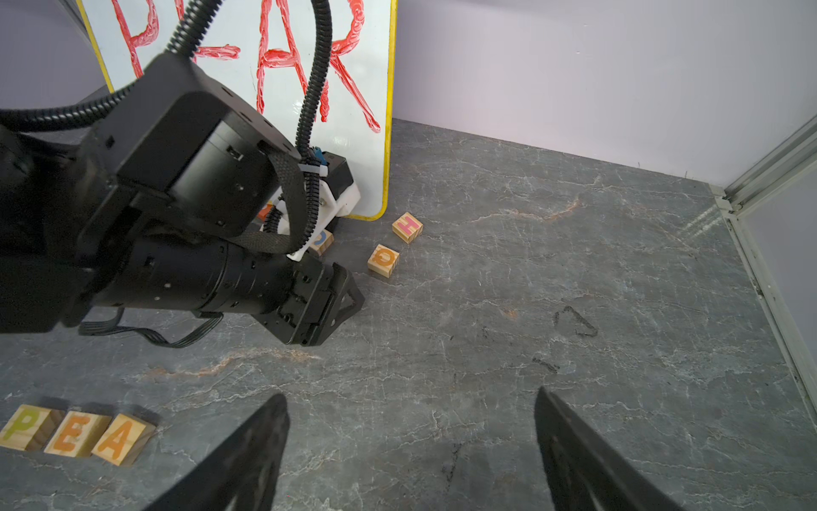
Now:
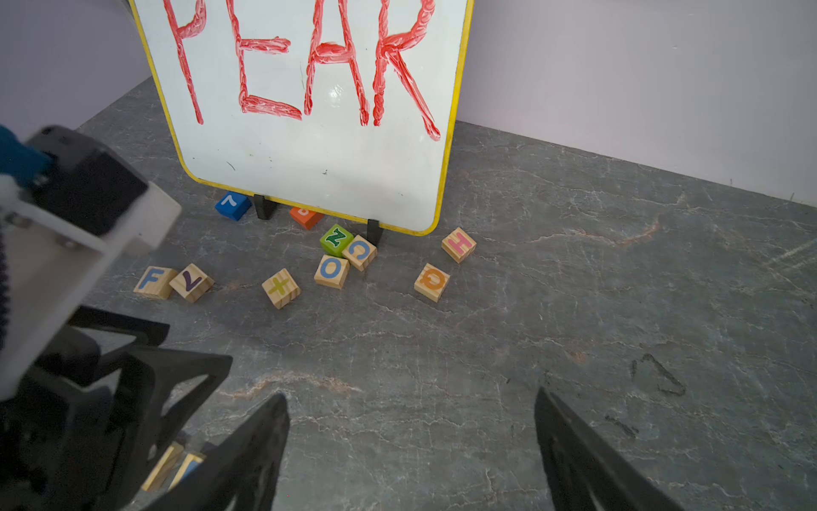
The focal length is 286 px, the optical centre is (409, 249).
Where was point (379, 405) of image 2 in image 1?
[337, 369]
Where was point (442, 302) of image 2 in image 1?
[393, 277]
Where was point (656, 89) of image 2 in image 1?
[569, 88]
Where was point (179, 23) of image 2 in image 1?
[132, 33]
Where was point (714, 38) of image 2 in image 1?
[606, 45]
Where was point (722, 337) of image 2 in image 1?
[627, 288]
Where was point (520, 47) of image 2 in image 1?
[453, 54]
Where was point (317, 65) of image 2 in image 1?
[266, 69]
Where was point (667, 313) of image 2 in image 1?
[584, 272]
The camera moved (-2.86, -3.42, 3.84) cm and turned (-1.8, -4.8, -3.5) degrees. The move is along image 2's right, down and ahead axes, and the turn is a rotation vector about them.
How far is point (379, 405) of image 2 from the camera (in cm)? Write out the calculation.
Match in image 1: (337, 369)
Lens distortion: small, but non-square pixels can throw off triangulation
Depth by eye ≈ 27.0 cm
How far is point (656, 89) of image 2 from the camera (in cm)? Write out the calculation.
Match in image 1: (569, 88)
Lens distortion: small, but non-square pixels can throw off triangulation
Depth by eye ≈ 37.9 cm
